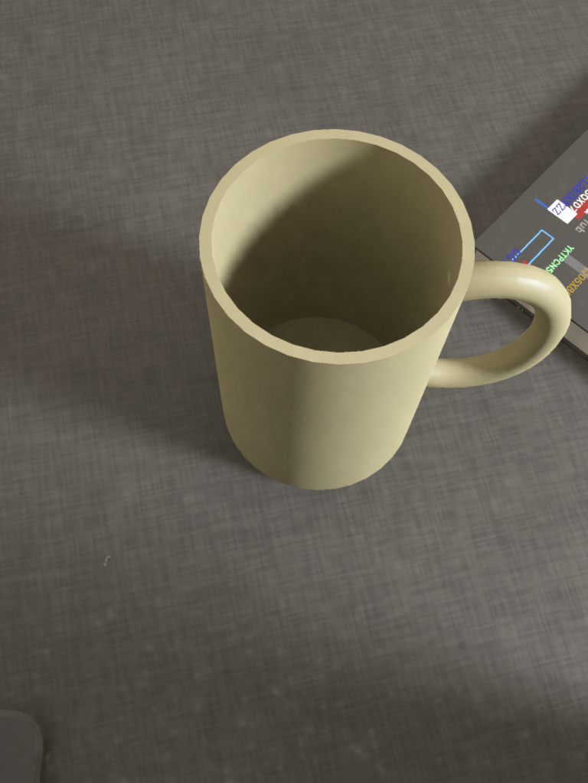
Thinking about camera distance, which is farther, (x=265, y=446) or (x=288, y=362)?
(x=265, y=446)

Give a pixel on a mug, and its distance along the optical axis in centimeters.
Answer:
[346,284], 28.4 centimeters

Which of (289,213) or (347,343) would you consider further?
(347,343)

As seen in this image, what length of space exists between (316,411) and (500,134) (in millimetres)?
187

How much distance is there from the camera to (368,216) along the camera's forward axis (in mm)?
246

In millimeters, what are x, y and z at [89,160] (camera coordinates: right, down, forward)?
(-82, -93, 338)

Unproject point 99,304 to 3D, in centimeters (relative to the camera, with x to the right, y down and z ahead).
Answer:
(-7.2, -3.2, 31.3)

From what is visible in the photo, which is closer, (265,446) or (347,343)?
(265,446)

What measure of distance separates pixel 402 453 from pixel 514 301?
75mm

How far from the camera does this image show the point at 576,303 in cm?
30.0

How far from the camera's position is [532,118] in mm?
352

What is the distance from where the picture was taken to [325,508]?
0.284 m

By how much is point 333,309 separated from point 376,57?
0.131 m

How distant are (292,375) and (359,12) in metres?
0.238

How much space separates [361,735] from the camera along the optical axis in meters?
0.257

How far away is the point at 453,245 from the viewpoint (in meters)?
0.215

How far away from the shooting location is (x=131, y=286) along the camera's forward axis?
316 millimetres

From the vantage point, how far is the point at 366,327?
0.997 ft
